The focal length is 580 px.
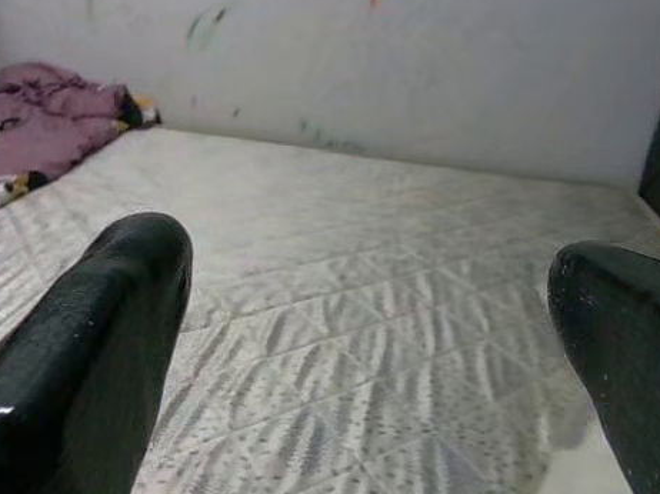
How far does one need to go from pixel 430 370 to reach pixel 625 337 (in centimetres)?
68.7

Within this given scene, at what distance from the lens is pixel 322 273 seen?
0.937m

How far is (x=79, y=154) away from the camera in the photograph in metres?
1.282

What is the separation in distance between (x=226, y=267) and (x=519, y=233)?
0.576 meters

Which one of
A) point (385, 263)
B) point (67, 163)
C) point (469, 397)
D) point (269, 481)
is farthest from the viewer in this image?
point (67, 163)

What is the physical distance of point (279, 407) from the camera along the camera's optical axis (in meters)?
0.665

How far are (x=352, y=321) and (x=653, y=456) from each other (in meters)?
0.755

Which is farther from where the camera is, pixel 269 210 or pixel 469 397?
pixel 269 210

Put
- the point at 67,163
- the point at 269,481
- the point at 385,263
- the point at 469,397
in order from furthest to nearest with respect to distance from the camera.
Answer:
the point at 67,163 > the point at 385,263 > the point at 469,397 > the point at 269,481

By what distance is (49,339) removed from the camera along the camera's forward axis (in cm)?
6.5

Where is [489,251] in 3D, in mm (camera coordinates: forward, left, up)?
(1054, -289, -9)

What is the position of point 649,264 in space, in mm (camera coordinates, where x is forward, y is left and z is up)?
(82, -46, -3)

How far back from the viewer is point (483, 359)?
77.6cm

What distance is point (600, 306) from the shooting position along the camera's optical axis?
8.5cm

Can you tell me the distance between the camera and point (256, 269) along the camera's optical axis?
934 mm

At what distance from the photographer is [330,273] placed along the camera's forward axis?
0.939 m

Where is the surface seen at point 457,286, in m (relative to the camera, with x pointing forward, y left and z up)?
(0.936, -0.205, -0.063)

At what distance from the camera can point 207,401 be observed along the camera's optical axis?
663mm

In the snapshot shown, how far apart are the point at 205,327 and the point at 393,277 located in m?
0.320

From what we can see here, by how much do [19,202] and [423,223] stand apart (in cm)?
76.4

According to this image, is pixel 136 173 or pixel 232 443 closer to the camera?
pixel 232 443

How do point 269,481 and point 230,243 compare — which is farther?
point 230,243
